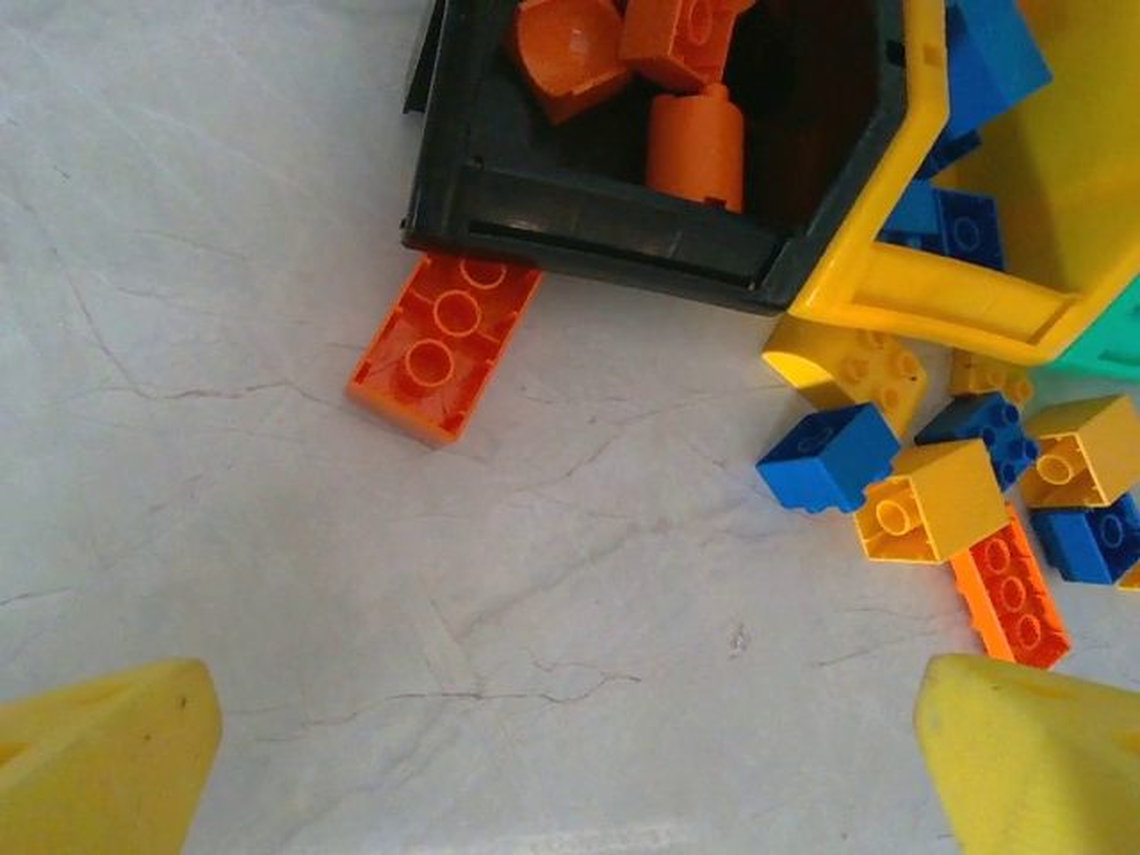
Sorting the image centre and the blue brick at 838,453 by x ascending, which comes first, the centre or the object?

The centre

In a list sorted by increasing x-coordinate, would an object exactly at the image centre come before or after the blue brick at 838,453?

Before

